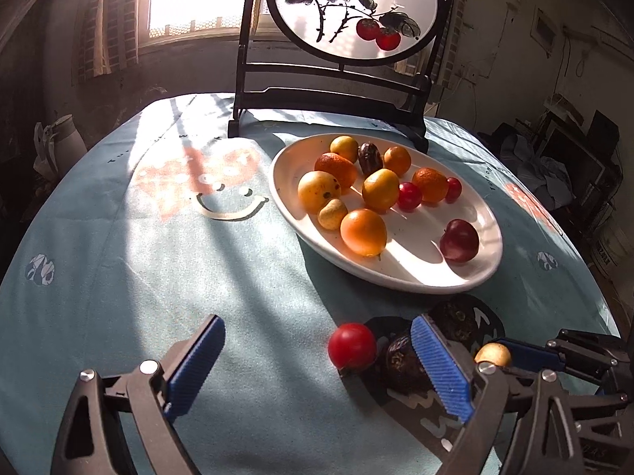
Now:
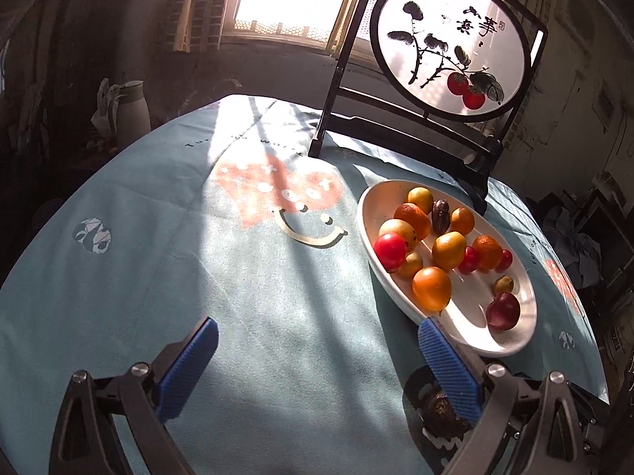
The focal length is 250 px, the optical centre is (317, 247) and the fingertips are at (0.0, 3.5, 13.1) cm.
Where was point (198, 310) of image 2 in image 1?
[130, 309]
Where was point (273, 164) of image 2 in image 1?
[189, 154]
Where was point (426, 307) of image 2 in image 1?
[360, 254]
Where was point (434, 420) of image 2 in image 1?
[395, 377]
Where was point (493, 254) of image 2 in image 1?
[436, 185]
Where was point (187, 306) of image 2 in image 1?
[120, 308]
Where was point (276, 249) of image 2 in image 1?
[195, 232]
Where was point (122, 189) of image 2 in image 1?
[58, 221]
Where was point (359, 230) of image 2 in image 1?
[272, 191]
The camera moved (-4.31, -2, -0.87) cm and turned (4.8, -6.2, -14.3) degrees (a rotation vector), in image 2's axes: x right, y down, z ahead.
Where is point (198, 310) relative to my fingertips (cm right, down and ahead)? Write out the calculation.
Same point in image 1: (130, 309)
Lens distortion: too large to triangulate
Depth ≈ 15.5 cm
Right of the camera ≈ -8.3 cm
Down from the camera ≈ 4.4 cm
From the fingertips = (right, down, depth) − fingertips = (-8.3, 4.4, 15.5) − (0.0, 3.5, 13.1) = (-8.3, 0.9, 2.4) cm
If I closed now, would that point be between the fingertips? no
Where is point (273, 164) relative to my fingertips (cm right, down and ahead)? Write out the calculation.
Same point in image 1: (189, 154)
Lens distortion: too large to triangulate
Depth ≈ 30.0 cm
Right of the camera ≈ -5.6 cm
Down from the camera ≈ -10.5 cm
From the fingertips = (right, down, depth) − fingertips = (-5.6, -10.5, 30.0) − (0.0, 3.5, 13.1) = (-5.6, -14.0, 16.9) cm
If I closed now, would that point be between the fingertips? no
